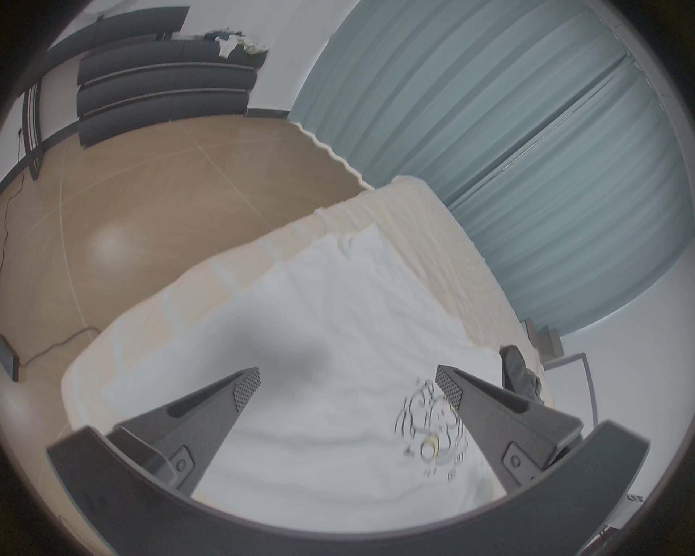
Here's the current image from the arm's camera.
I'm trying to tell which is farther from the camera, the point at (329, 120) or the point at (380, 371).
point at (329, 120)
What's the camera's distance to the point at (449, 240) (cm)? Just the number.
73.2
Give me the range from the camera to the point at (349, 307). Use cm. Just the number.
27.6
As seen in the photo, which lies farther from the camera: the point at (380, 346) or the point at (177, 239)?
point at (177, 239)
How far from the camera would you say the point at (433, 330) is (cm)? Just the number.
36.8
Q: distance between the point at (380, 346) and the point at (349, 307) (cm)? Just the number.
7.9
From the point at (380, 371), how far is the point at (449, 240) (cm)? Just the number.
68.6
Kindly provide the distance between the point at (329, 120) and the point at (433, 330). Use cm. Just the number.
175.2
